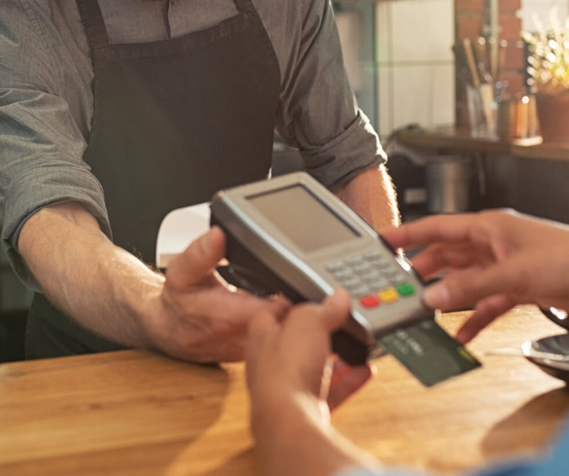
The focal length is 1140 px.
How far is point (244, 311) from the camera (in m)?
0.909
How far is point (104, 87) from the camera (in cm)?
132.0
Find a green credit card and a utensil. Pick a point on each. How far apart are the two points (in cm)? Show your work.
Green credit card: at (429, 353), depth ≈ 85.2 cm
Utensil: at (471, 61), depth ≈ 240.5 cm
Offset in the image plane ≈ 53.9 cm
Depth offset = 240.5 − 85.2 = 155.3 cm
Distance = √(offset in the image plane² + depth offset²) = √(53.9² + 155.3²) = 164.4 cm
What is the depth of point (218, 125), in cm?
139.5
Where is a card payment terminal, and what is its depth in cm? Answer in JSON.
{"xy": [317, 258], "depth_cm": 89.3}
